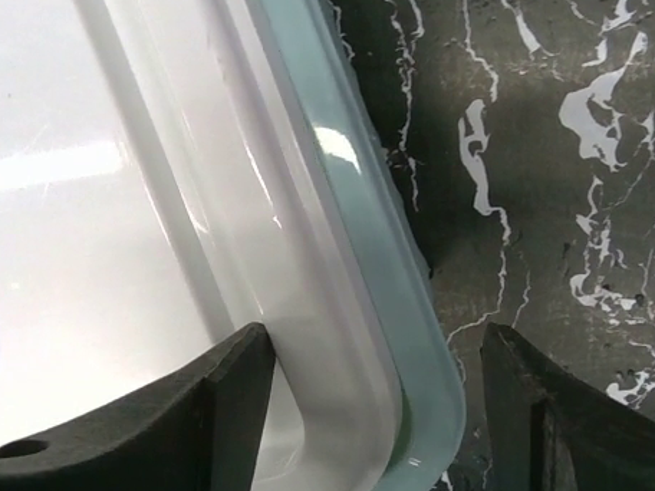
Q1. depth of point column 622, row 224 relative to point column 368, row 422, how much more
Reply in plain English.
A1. About 11.9 centimeters further away.

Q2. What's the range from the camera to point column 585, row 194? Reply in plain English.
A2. Point column 585, row 194 sits about 27.0 centimeters away.

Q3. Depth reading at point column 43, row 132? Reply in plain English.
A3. Depth: 15.6 centimeters.

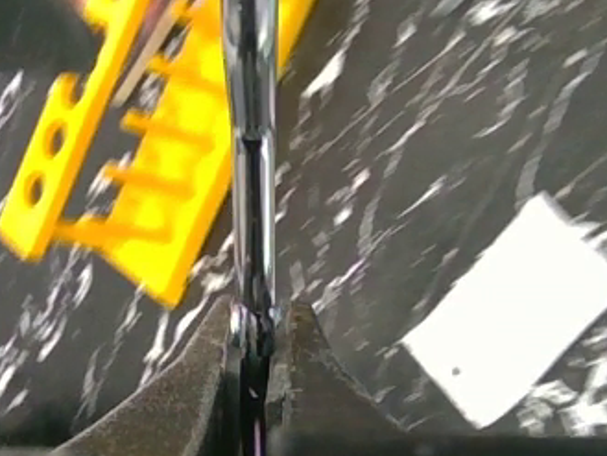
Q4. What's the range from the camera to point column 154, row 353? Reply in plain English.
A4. Point column 154, row 353 sits about 51.3 centimeters away.

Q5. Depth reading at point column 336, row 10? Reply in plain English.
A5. Depth: 46.7 centimeters.

